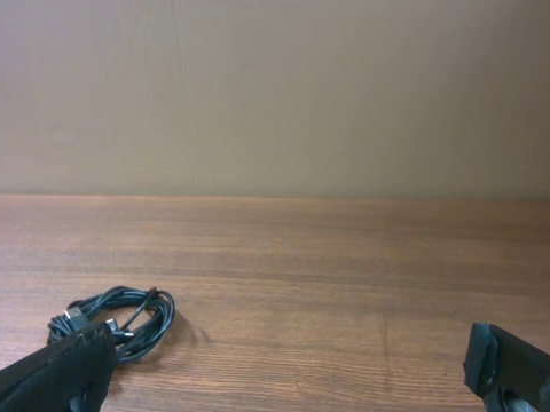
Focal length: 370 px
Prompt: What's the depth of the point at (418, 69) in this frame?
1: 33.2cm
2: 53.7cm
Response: 2

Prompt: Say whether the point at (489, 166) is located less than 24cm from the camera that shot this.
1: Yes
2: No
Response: 2

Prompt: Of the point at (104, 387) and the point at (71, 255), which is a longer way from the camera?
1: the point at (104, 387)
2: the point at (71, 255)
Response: 2

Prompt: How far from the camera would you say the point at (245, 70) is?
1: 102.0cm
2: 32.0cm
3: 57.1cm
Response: 3

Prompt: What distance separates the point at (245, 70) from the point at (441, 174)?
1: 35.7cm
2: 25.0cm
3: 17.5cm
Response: 1

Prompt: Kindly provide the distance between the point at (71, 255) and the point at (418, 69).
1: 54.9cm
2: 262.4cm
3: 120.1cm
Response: 1

